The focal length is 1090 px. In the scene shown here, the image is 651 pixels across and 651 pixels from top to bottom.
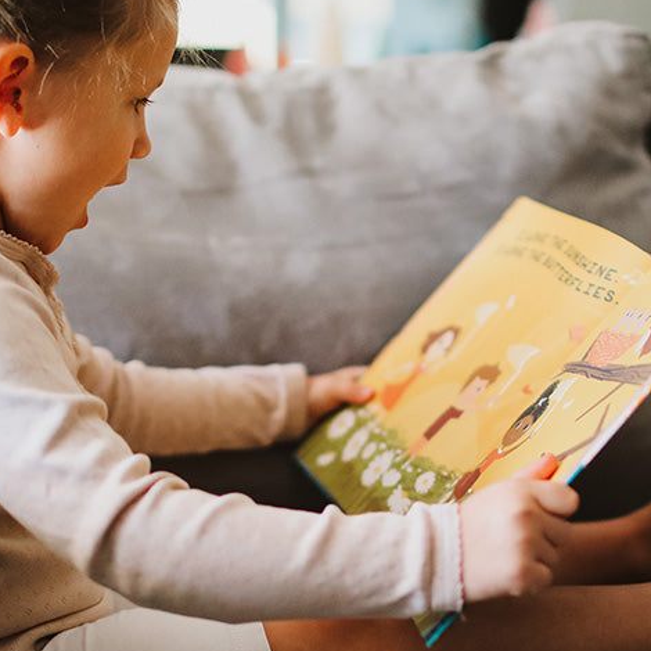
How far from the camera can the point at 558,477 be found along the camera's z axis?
63 centimetres

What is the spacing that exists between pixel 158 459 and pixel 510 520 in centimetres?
45

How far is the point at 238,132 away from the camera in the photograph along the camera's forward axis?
1.06 meters

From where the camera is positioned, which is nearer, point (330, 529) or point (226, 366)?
point (330, 529)

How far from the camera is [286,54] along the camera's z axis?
11.3 ft

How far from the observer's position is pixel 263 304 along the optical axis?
99cm

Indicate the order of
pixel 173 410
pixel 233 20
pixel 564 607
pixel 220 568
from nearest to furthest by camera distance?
pixel 220 568 < pixel 564 607 < pixel 173 410 < pixel 233 20

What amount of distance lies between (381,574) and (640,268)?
1.13ft

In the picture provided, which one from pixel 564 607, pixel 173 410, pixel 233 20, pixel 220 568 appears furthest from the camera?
pixel 233 20

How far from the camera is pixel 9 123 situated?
0.68 m

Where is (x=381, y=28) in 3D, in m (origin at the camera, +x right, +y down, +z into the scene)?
(0.18, -0.97, 3.63)

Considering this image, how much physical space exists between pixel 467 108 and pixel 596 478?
14.9 inches

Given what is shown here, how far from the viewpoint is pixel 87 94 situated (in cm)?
71

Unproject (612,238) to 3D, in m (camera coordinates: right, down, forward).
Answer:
(0.23, -0.07, 0.86)

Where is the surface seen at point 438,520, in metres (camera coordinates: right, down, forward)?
(0.07, 0.11, 0.62)

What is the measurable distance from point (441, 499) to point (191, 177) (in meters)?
0.42

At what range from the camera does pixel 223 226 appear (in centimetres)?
100

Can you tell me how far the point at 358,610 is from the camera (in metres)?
0.61

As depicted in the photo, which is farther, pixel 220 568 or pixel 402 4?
pixel 402 4

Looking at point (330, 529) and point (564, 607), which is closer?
point (330, 529)

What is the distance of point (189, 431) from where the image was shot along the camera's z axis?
0.94 m

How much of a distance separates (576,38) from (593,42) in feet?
0.07

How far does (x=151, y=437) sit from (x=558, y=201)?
0.45 meters
